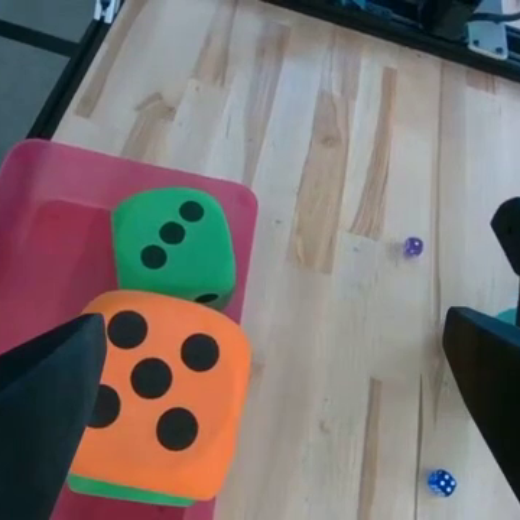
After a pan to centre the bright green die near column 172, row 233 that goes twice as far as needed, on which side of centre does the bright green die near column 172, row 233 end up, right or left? right
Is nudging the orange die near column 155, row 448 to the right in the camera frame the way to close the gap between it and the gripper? yes
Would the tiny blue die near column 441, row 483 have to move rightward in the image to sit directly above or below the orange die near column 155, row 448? no
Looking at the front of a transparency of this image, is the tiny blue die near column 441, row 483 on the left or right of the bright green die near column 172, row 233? right
